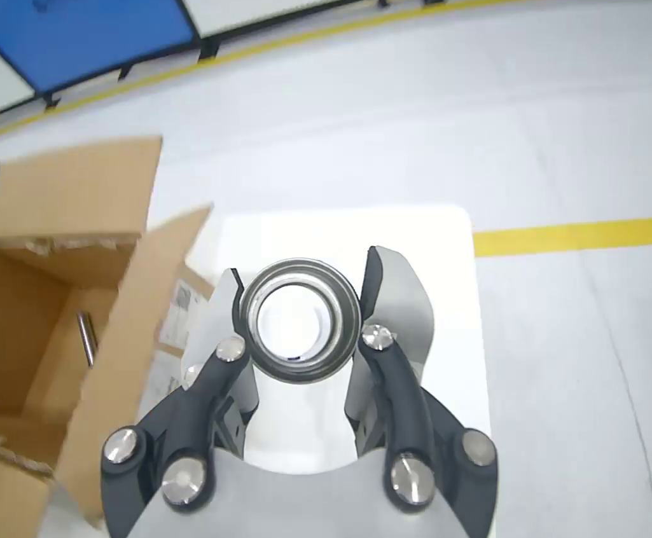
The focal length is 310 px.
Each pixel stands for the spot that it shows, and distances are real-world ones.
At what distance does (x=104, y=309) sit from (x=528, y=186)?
129.5 cm

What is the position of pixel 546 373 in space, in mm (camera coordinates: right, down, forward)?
(568, 277, 811)

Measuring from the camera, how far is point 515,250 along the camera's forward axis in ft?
3.22

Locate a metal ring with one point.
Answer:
(341, 341)

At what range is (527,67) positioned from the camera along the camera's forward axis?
137.2 cm

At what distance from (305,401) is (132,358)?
197mm

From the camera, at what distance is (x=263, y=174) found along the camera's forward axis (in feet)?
4.53

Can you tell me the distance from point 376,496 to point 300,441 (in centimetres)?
33.3

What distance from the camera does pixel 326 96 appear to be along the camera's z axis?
1540mm

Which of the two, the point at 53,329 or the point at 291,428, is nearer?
the point at 291,428

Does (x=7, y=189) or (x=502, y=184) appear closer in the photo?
(x=7, y=189)

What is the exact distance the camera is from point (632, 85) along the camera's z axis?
1.22 m

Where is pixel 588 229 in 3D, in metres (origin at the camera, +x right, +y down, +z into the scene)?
(0.824, -0.115, 0.968)

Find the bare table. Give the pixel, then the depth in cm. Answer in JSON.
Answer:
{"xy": [323, 233], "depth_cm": 46.4}

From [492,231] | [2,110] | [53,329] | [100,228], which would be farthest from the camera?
[2,110]

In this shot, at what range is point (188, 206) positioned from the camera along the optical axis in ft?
4.56

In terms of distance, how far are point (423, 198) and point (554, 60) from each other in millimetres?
1027

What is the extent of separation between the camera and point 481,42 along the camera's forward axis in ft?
4.95

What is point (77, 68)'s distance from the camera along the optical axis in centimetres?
204.4
